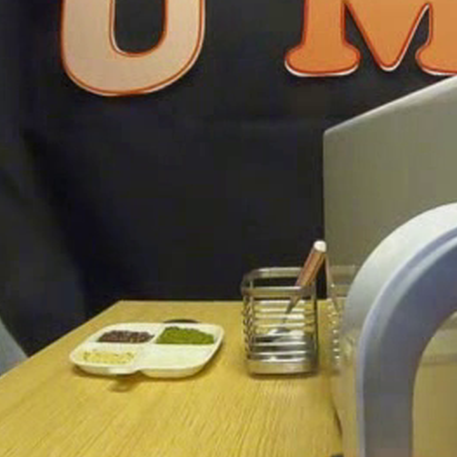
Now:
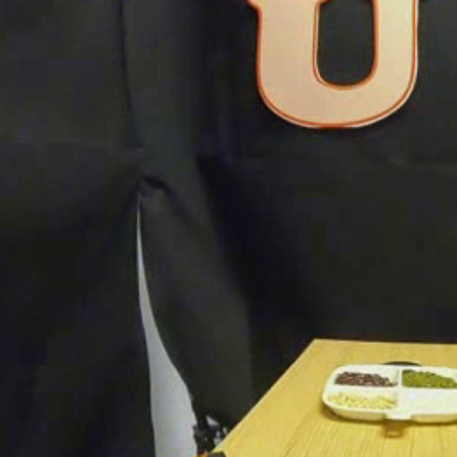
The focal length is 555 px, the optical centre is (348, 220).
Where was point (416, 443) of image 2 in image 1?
[139, 397]
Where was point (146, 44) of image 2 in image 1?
out of view
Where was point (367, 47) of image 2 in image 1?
[158, 15]
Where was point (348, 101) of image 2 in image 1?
[140, 68]
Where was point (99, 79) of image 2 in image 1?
out of view
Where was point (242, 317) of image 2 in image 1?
[75, 280]
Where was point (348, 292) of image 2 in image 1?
[155, 255]
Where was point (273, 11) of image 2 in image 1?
out of view
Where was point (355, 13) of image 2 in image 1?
out of view
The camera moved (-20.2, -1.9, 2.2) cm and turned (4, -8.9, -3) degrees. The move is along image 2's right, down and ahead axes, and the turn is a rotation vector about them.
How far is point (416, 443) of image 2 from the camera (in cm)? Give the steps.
Match in image 1: (139, 397)
Lens distortion: too large to triangulate
Estimated depth ≈ 47.1 cm
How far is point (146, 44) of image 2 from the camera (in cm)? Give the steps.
Match in image 1: out of view, so can't triangulate
Estimated depth ≈ 95.8 cm
